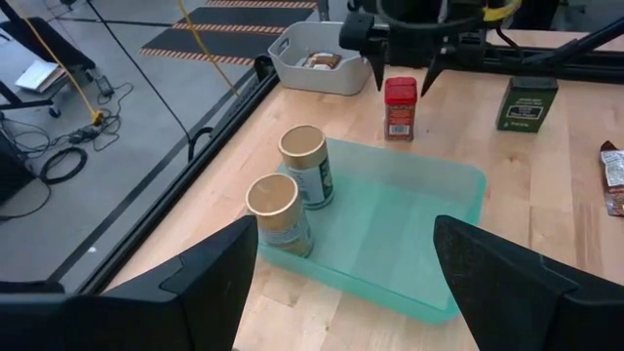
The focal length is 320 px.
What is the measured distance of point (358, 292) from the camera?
357 mm

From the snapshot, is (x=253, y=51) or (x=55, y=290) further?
(x=253, y=51)

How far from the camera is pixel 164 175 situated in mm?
1780

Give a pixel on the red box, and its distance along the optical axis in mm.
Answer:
(400, 105), 471 mm

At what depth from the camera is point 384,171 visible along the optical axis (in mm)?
460

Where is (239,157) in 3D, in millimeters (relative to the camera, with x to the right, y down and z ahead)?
(-131, -37, 553)

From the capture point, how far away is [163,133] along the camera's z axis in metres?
2.045

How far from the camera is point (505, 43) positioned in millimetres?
631

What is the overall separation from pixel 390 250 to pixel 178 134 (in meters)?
1.914

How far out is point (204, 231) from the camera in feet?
1.508

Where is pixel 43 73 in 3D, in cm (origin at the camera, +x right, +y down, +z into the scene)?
(-207.7, -80.4, 239.4)

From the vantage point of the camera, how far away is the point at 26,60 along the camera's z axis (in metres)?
2.641

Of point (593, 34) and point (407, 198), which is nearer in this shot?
point (407, 198)

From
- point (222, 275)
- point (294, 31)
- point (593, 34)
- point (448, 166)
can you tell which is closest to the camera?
point (222, 275)

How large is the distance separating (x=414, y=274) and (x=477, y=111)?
1.067 ft

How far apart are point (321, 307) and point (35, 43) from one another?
3.083m

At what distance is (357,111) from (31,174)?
2.264 meters

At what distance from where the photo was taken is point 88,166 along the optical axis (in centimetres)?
193.4
